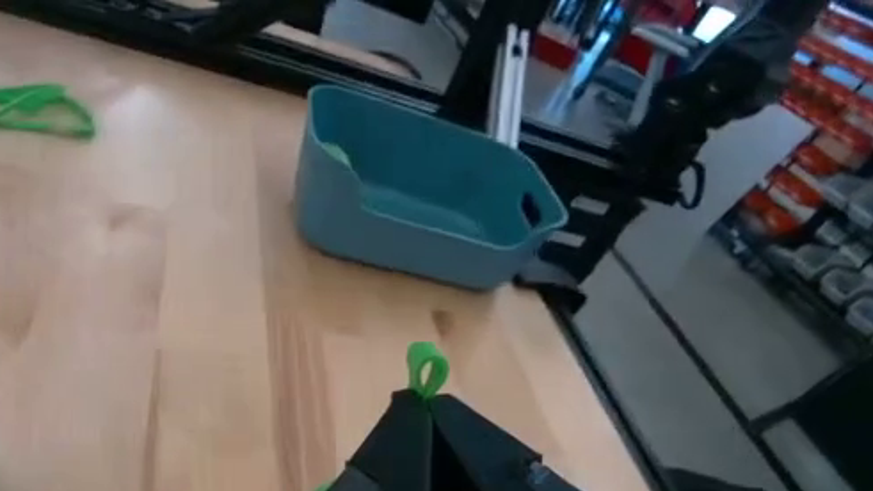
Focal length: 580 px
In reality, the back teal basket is 141 mm wide.
